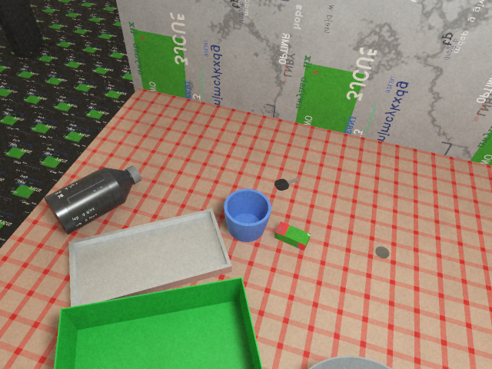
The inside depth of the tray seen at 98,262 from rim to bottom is 1.2cm.
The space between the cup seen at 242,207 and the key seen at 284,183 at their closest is 6.9cm.
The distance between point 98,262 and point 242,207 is 23.6cm.
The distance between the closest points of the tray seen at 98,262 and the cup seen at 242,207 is 1.4cm.
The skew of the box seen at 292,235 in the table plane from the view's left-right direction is 27 degrees.
